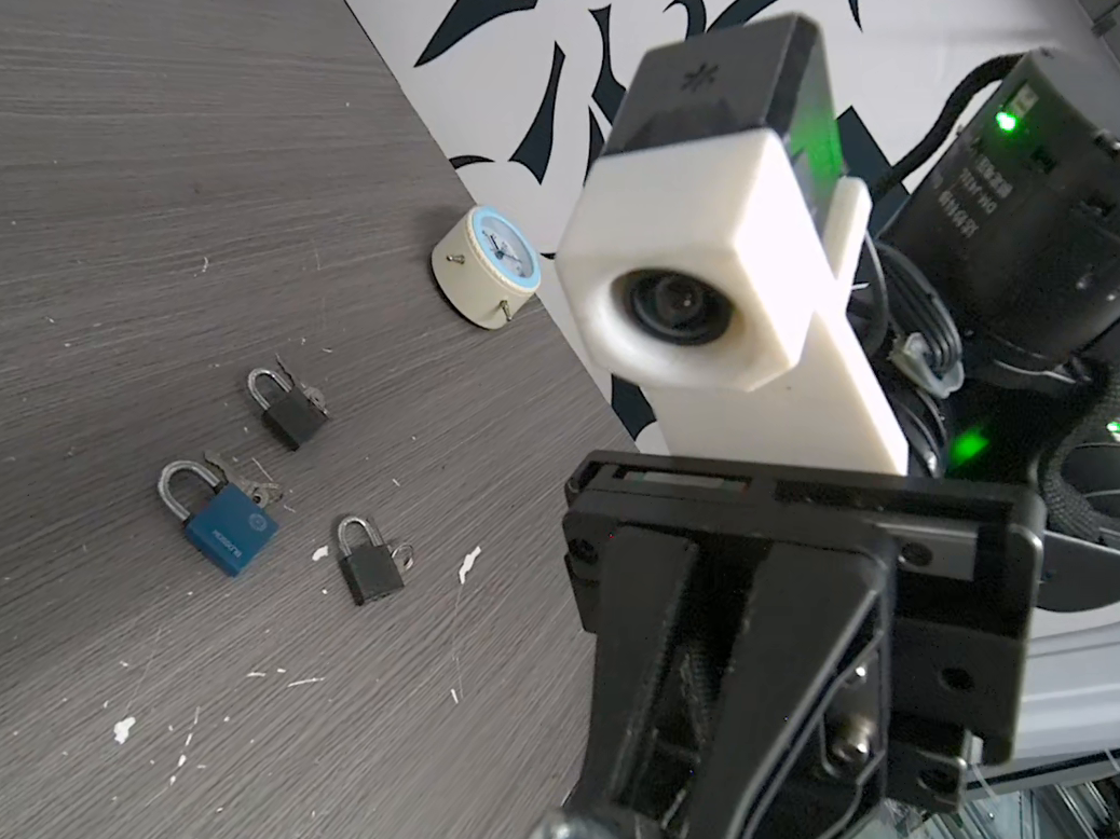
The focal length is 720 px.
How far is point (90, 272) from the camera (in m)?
0.405
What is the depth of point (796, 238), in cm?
10.6
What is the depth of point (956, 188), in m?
0.178
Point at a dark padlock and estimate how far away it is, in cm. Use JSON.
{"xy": [291, 414], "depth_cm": 44.1}
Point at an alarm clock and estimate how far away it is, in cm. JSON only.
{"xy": [486, 262], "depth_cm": 57.8}
